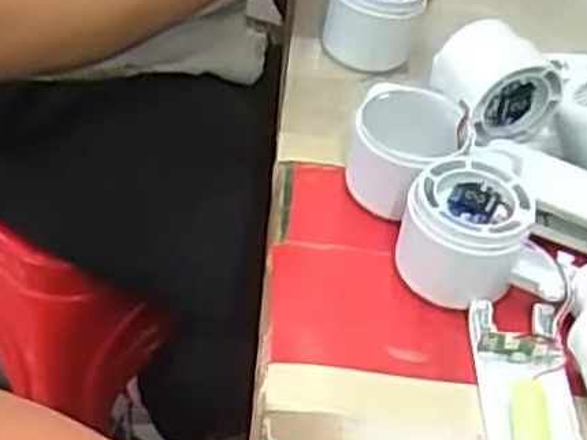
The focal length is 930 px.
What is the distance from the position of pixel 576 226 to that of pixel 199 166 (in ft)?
1.19

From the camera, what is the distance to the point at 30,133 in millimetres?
749

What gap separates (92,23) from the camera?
0.56 m

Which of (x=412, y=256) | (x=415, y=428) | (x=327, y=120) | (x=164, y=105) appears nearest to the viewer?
(x=415, y=428)

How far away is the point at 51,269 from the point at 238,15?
0.27 meters

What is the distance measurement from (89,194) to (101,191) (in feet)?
0.04

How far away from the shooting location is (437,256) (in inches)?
16.85

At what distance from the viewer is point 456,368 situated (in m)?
0.42

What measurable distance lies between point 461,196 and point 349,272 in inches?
2.63

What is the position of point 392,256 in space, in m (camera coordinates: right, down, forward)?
(0.049, 0.018, 0.462)

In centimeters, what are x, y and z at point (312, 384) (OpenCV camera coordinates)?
(0.8, 7.1, 40.2)

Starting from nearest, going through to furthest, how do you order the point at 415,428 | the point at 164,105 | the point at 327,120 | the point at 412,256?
the point at 415,428, the point at 412,256, the point at 327,120, the point at 164,105

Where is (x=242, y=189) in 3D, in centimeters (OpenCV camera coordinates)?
(-4.1, -2.5, 74.9)

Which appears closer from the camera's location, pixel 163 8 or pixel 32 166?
pixel 163 8

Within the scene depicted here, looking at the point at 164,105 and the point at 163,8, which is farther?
the point at 164,105

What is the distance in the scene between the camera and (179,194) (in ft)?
2.44

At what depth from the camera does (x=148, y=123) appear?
74.5cm

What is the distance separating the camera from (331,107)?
0.56 metres

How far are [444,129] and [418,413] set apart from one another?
15.9cm

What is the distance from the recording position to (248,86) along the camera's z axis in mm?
790

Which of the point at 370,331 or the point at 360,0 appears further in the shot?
the point at 360,0

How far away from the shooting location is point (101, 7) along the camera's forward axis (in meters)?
0.56

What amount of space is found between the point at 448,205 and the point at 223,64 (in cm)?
39.7
